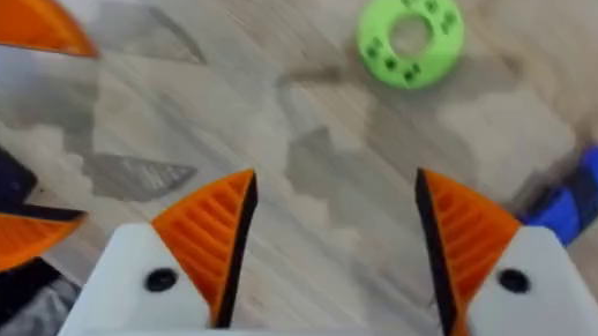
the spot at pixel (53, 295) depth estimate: 112.4cm
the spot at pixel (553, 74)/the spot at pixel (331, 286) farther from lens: the spot at pixel (331, 286)
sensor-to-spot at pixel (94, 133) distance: 42.2cm
